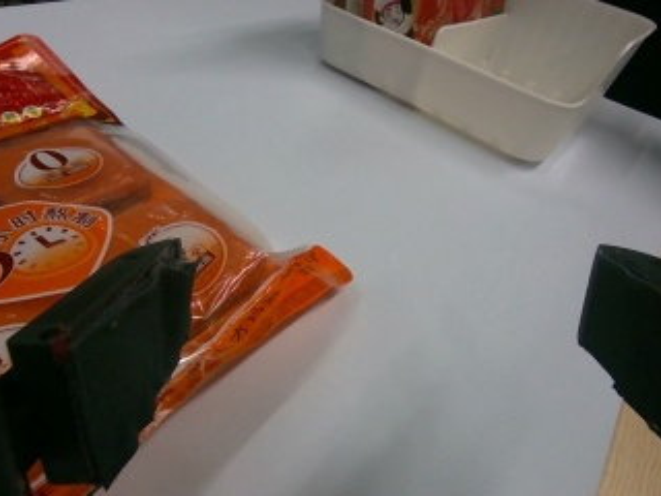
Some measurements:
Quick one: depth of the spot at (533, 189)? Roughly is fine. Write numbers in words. Thirty-one centimetres
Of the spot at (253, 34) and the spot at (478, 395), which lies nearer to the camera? The spot at (478, 395)
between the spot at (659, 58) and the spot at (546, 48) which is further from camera The spot at (659, 58)
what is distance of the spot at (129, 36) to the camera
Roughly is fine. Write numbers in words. Thirty-seven centimetres
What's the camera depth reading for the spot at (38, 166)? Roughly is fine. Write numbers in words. Twenty centimetres
